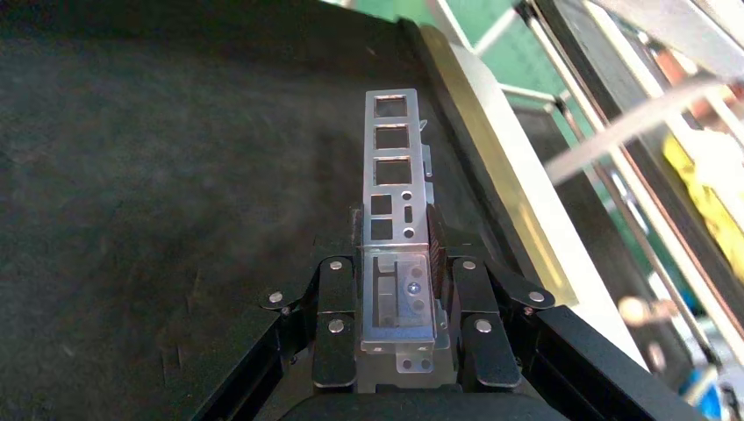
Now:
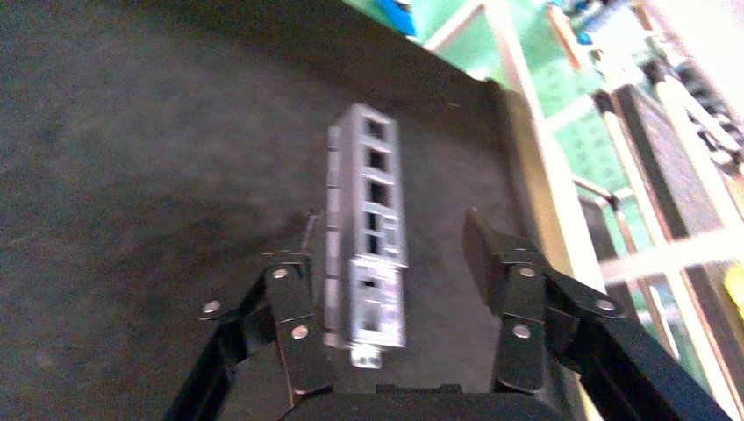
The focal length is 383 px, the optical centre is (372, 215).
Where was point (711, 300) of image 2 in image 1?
[654, 172]
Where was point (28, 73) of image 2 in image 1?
out of view
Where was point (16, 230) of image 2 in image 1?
[3, 258]
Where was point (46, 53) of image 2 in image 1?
out of view
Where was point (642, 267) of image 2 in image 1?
[584, 157]
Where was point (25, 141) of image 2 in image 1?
out of view
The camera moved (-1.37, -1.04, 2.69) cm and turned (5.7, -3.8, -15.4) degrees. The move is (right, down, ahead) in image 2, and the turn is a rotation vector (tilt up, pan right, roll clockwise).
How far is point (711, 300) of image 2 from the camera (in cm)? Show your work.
In image 1: (654, 172)
Lens distortion: small
With the camera's turn undone = (654, 172) rotated by (-5.7, 3.8, 15.4) degrees = (692, 293)
Disparity in x = 692 - 711 = -19 px
Pixels from centre = 692 - 372 = 320 px
Depth = (focal length · move right - pixels from centre · move ahead) / disparity = (383 · (-1.37) - 320 · 2.69) / (-19) = (-524.71 - 860.8) / (-19) = -1385.51 / (-19) = 72.9 cm
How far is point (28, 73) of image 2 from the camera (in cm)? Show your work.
In image 1: out of view, so can't triangulate
Estimated depth ≈ 14.2 cm
